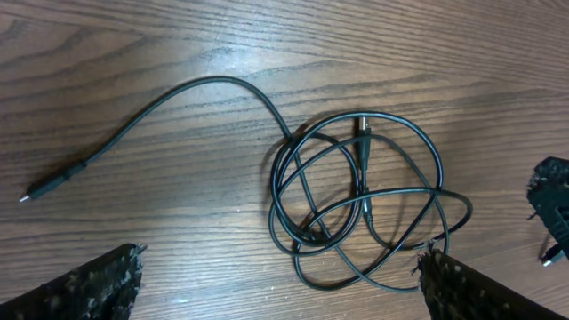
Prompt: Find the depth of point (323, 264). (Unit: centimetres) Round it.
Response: 28 centimetres

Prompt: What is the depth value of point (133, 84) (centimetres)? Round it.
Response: 19 centimetres

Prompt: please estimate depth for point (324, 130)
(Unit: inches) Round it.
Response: 10 inches

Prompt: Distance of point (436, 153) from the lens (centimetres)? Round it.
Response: 27 centimetres

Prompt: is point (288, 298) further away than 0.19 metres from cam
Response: yes

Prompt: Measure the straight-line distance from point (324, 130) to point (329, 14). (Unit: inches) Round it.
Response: 3 inches

